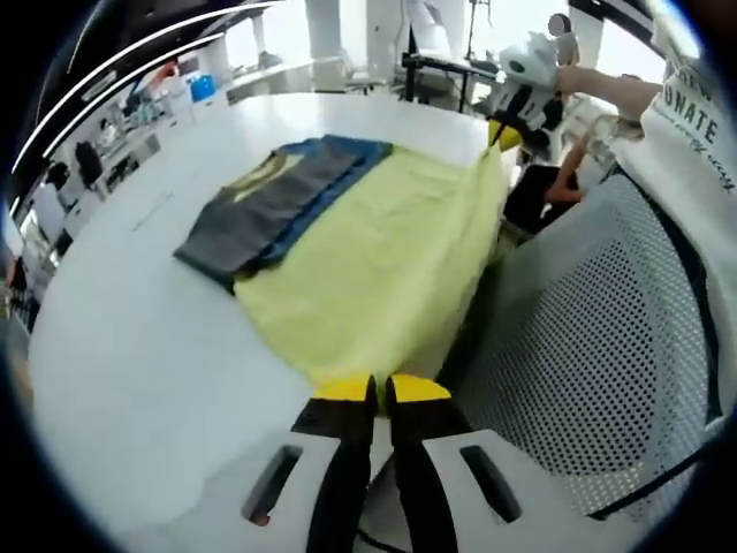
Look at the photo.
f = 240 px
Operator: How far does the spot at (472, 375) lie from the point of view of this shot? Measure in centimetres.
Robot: Around 18.3 cm.
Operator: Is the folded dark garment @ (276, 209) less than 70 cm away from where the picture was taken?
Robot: Yep.
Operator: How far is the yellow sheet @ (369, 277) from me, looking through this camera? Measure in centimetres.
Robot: Around 23.3 cm.
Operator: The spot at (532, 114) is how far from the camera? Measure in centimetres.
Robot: Around 22.8 cm.
